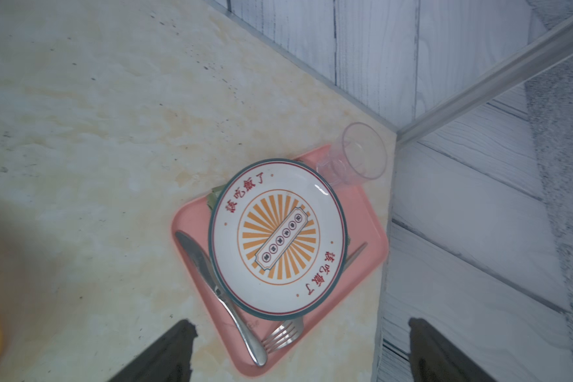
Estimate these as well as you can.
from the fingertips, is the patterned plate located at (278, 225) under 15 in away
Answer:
yes
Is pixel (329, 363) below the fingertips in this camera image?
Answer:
Yes.
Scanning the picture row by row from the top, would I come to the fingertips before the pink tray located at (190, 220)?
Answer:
No.
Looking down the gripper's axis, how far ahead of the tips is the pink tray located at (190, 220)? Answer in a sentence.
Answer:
The gripper's remaining advance to be level with the pink tray located at (190, 220) is 173 mm.
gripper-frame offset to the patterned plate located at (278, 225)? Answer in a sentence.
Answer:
Move 37 mm to the left, 87 mm down and 201 mm forward.
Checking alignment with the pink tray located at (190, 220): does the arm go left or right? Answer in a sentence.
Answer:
In the photo, the pink tray located at (190, 220) is found to the left of the gripper.
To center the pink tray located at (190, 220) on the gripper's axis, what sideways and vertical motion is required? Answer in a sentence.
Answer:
It's 144 mm to the left and 62 mm down in the gripper's frame.
